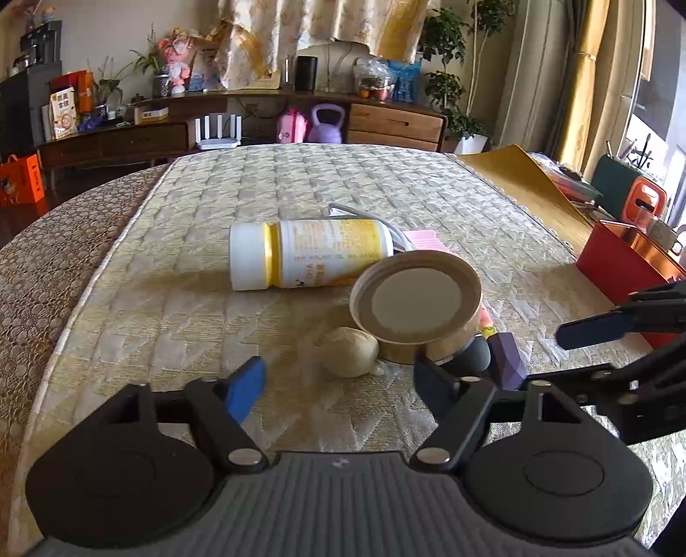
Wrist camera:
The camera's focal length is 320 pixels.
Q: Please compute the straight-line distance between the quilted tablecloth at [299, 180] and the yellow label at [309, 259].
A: 22.6 centimeters
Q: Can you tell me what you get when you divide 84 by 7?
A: Dividing 84 by 7 gives 12.
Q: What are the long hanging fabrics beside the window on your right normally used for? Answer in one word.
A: Shading
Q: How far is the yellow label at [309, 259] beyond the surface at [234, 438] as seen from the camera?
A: 13.3 centimeters
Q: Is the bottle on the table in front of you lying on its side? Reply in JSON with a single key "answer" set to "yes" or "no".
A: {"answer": "yes"}
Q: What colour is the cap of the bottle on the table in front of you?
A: White
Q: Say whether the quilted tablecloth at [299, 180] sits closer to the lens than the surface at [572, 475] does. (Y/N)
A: N
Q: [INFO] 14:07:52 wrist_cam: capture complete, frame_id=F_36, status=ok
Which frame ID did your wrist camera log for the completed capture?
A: The logged frame ID is F_36.
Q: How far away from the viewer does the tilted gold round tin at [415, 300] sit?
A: 17.9 centimeters
